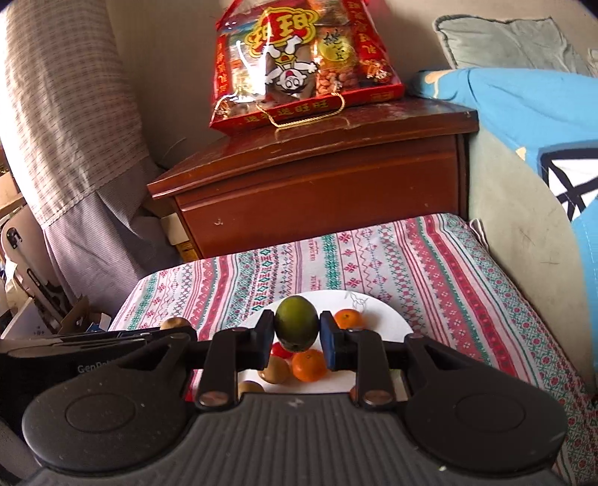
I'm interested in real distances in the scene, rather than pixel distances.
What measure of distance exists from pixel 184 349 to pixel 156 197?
38.7 cm

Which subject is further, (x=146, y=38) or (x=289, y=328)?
(x=146, y=38)

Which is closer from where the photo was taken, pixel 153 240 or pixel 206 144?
pixel 153 240

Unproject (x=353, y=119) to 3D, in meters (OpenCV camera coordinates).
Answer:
(0.082, -0.187, 0.357)

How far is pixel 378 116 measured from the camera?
13.40 inches

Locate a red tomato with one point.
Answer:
(280, 351)

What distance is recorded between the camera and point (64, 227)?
48.4 cm

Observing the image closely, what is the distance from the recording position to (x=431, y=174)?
343 millimetres

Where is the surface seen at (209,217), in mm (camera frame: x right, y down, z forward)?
(-135, -53, 423)

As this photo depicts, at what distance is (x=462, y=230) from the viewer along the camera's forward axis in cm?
34.0

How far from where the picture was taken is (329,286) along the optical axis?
33.9 cm

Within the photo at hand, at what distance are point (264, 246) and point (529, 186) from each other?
1.221 ft

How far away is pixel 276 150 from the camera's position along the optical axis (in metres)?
0.336

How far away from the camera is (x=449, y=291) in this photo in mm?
273

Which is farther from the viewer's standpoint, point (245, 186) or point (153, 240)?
point (153, 240)

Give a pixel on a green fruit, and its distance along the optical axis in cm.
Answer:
(296, 327), 13.3 cm

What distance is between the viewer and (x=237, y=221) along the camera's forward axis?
419 millimetres

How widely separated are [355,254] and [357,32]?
409 millimetres

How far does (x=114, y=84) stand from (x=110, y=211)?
34.3 cm
